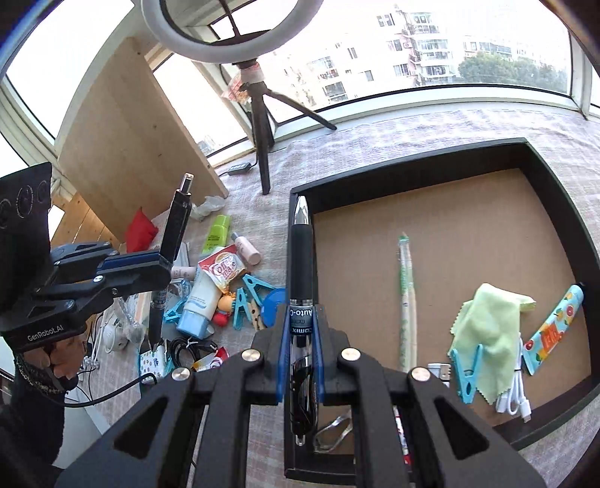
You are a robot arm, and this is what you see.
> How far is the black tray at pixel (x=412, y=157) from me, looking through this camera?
Around 0.233m
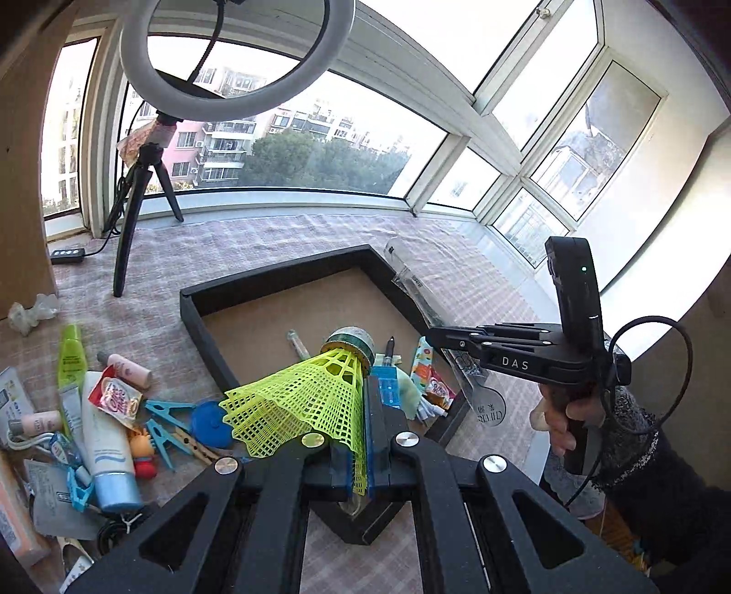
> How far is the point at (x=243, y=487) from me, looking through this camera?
Around 0.063m
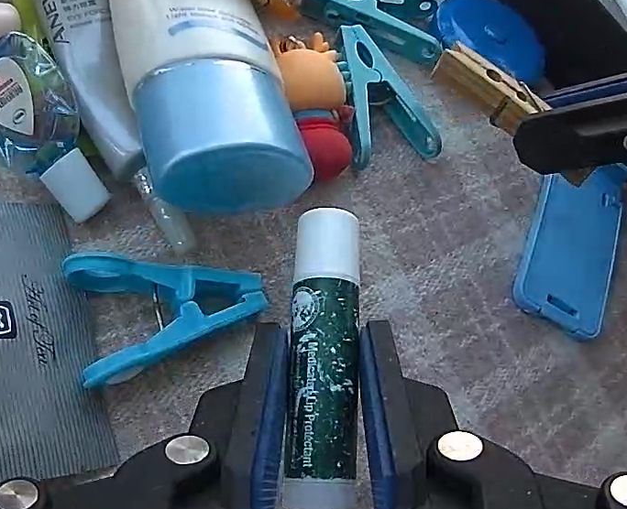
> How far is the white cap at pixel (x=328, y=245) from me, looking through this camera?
Around 0.128m
